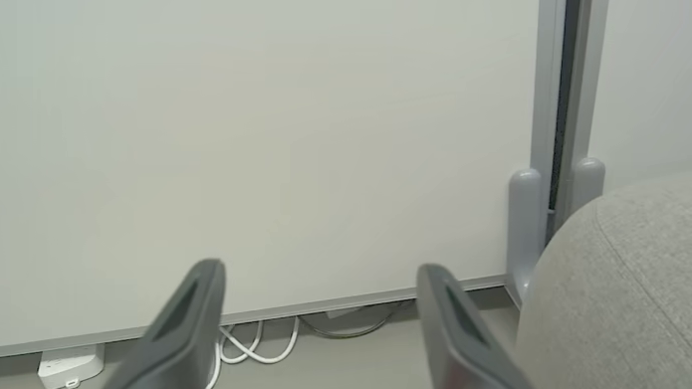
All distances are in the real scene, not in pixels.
- What is the direct line distance between point <312, 292> and point <335, 327>?
- 0.10 metres
- What depth does the camera see point <539, 300> at?
- 0.38 metres
- Say which is nearer to the lens: point <606, 321> or point <63, 355>.
- Point <606, 321>
- How far is point <312, 292> from where the picture was taken?
- 0.69 metres
